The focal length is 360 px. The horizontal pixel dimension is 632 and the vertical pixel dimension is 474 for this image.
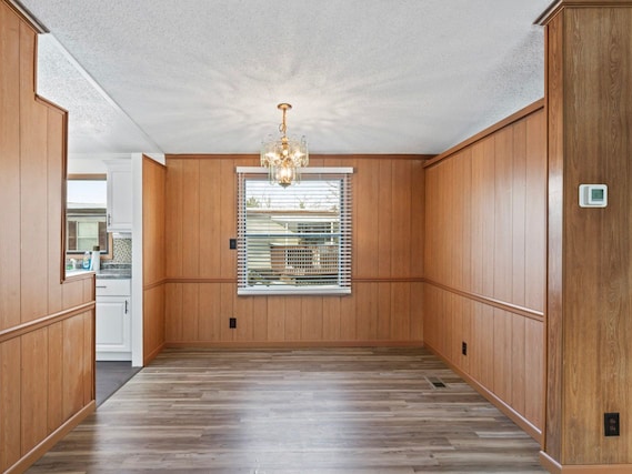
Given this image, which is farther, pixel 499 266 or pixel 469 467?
pixel 499 266

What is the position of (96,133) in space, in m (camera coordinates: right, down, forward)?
(-2.30, -1.08, 3.70)

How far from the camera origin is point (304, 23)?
2060 mm

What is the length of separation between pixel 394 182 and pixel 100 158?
3.67m

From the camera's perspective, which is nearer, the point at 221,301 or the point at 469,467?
the point at 469,467

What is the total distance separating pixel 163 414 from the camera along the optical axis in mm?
2729

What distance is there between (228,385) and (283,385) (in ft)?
1.67

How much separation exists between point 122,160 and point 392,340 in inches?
152

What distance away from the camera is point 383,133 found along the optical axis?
389 cm

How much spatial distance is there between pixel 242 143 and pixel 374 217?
5.99 feet

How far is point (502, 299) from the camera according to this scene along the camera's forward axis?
295 cm

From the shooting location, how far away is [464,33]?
2.19 meters

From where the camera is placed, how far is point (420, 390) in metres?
3.28

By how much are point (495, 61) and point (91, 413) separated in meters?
3.87

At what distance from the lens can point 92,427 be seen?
2522 mm

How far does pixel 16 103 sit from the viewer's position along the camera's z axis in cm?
194

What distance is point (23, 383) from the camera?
1.99 m

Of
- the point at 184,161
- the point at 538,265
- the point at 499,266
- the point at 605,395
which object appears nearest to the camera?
the point at 605,395

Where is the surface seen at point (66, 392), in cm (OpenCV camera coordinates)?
(-171, 107, 242)

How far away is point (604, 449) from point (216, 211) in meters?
3.97

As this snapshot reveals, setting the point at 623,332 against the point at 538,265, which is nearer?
the point at 623,332

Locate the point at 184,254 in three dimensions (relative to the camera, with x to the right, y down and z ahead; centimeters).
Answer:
(-163, 22, 444)

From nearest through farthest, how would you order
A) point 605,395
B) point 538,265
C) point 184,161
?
point 605,395
point 538,265
point 184,161
